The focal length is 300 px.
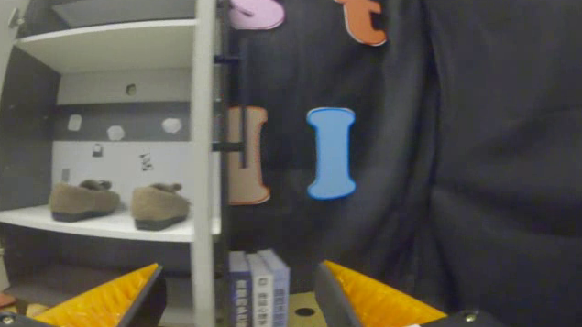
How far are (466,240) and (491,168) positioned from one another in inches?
10.78

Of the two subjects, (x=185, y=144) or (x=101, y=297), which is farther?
(x=185, y=144)

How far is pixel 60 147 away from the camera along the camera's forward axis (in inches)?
25.42

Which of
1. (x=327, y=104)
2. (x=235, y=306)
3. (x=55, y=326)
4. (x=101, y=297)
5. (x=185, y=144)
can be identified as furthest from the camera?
(x=327, y=104)

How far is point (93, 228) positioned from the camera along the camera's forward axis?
43.9 centimetres

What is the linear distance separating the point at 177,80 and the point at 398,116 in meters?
0.72

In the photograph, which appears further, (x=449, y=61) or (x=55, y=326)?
(x=449, y=61)

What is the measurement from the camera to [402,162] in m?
0.95

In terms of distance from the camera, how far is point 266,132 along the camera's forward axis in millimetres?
858

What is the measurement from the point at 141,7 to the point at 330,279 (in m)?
0.82

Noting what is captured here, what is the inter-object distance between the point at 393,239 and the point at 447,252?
0.703 feet

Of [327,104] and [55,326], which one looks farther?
[327,104]

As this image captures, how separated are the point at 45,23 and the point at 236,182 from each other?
0.76 metres

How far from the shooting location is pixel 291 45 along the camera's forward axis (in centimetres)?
87.9

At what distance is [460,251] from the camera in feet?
2.75

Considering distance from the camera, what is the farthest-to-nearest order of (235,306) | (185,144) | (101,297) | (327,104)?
(327,104) → (185,144) → (235,306) → (101,297)

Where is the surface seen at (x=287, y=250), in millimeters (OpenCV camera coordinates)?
(-4, 312, 895)

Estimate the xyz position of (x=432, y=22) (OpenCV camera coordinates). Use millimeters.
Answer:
(609, -627, 976)

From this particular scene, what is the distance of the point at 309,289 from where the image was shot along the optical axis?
94.3 cm

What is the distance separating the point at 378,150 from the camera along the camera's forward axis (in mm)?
960

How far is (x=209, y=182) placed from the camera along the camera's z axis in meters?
0.24

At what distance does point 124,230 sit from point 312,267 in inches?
25.40

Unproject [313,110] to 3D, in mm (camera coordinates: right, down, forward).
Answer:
(74, -185, 897)
